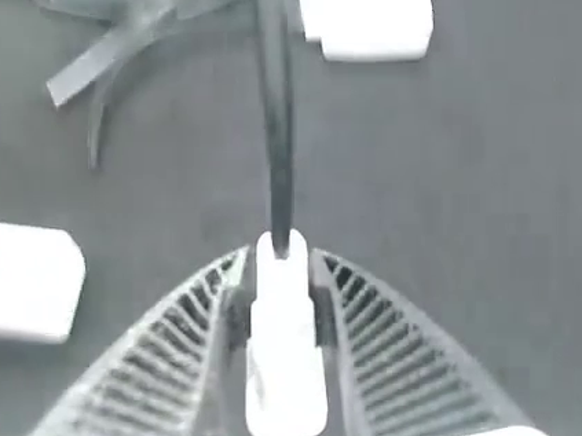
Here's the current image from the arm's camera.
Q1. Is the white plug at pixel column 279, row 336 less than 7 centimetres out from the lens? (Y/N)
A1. N

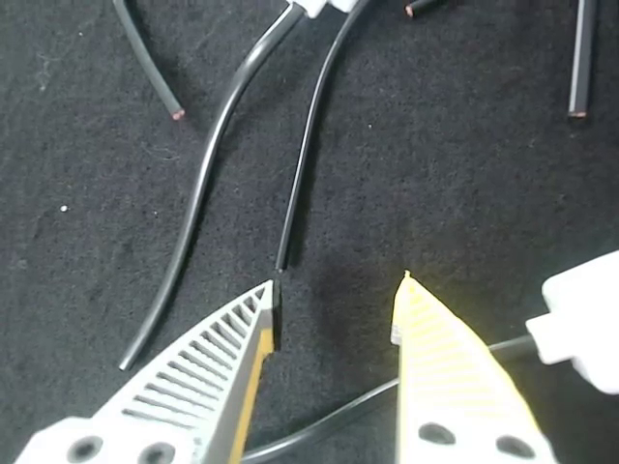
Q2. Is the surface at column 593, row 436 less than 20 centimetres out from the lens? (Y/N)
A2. Y

